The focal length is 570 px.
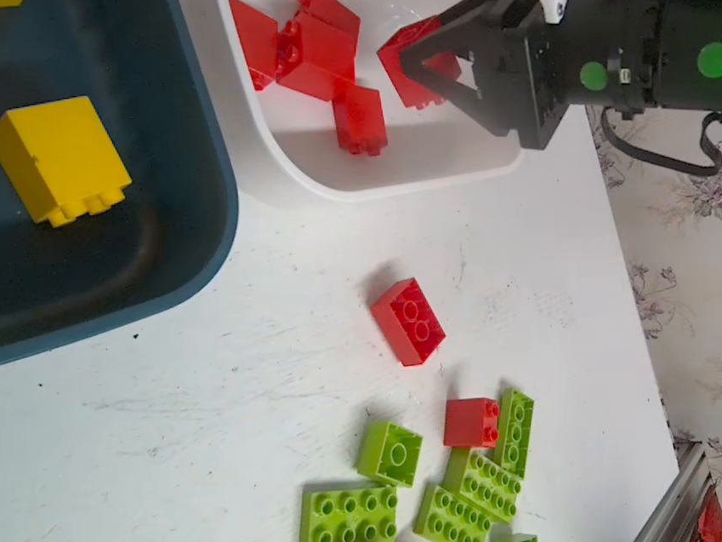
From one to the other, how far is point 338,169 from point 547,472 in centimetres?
30.7

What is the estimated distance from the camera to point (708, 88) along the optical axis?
0.810ft

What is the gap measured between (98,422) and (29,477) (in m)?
0.031

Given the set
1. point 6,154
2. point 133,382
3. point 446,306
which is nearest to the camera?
point 6,154

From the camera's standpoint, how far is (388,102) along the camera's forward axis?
0.443 meters

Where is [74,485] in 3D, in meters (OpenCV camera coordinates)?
(-0.120, 0.088, 0.286)

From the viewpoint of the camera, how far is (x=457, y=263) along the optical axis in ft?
1.521

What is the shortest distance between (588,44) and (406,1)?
0.209 metres

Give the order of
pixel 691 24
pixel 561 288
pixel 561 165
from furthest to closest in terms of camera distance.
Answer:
pixel 561 165 → pixel 561 288 → pixel 691 24

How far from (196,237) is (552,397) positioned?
358mm

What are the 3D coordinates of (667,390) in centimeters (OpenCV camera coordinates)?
(43.1, 15.9, 73.0)

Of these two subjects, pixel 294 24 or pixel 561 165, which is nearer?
pixel 294 24

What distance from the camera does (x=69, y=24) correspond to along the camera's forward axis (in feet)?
1.043

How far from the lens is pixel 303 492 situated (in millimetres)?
348

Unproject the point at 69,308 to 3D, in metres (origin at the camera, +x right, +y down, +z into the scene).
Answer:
(-0.124, 0.016, 0.293)

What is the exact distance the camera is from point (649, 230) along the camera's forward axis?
27.78 inches

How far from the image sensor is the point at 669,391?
72.8 centimetres

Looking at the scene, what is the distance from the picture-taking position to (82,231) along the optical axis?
0.304 m

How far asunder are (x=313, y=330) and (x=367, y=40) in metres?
0.211

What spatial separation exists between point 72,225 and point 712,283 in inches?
26.81

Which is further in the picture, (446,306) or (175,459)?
(446,306)

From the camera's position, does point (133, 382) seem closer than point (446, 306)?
Yes

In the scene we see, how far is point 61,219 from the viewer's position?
286 millimetres
